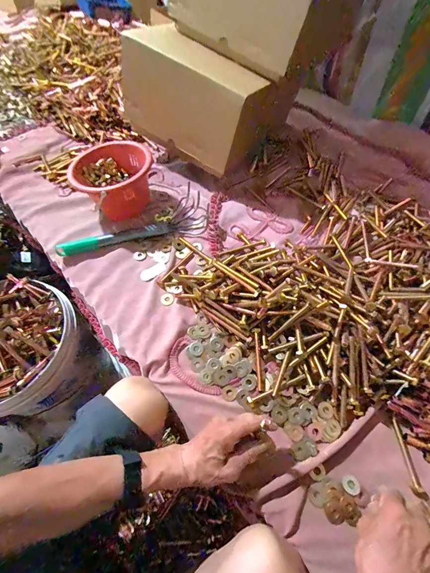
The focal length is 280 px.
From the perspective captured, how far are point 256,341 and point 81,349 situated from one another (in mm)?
491

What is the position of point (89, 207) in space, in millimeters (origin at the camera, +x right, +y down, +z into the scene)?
(-303, -190, 674)

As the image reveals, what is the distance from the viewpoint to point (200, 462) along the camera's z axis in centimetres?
37.8

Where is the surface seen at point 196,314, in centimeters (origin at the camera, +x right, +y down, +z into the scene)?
(-3.6, 5.4, 53.4)

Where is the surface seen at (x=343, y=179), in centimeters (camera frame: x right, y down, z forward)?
(33.5, -27.8, 72.6)

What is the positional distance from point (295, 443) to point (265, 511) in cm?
9.9

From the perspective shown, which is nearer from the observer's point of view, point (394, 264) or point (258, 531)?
point (258, 531)

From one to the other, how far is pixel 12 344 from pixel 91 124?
0.635m

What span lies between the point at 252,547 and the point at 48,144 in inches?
39.41

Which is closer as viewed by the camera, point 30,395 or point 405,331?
point 405,331

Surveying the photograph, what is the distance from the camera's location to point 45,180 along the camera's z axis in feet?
2.349

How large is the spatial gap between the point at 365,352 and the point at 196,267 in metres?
0.346

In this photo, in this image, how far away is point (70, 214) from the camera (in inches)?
26.41

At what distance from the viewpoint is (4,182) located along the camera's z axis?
0.730 metres

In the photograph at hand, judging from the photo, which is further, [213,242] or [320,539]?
[213,242]

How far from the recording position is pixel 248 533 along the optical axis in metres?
0.371

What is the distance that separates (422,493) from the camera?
403mm

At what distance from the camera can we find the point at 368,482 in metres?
0.414

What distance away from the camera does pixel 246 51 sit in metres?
0.844

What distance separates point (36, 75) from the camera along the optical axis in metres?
0.843

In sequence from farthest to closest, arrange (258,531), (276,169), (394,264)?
1. (276,169)
2. (394,264)
3. (258,531)

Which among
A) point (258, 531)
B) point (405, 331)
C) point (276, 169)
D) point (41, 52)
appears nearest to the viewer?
point (258, 531)

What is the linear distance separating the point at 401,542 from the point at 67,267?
68.7cm
